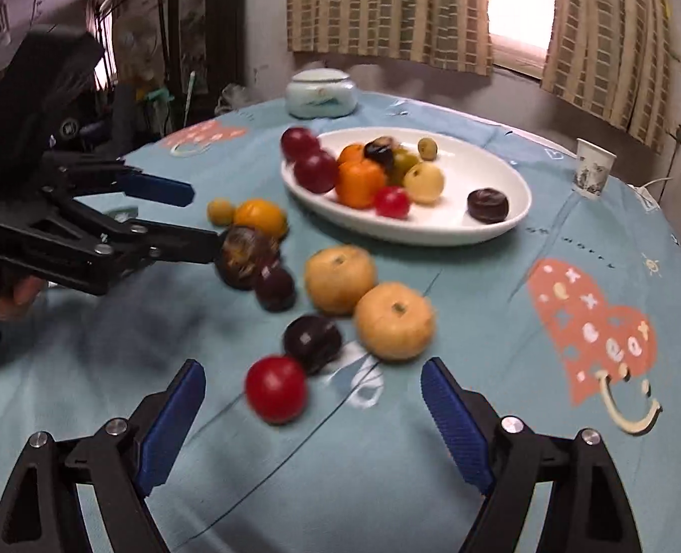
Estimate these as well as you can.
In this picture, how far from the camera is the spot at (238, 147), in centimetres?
The spot at (238, 147) sits about 39.9 centimetres away.
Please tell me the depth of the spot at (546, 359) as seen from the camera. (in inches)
The depth is 6.5 inches.
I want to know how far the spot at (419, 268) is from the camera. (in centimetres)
Estimated at 22.3 centimetres.
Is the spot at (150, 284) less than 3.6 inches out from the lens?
No
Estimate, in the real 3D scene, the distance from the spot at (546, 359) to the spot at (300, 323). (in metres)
0.162 metres or so.
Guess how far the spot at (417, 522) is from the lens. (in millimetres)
About 104 millimetres from the camera.
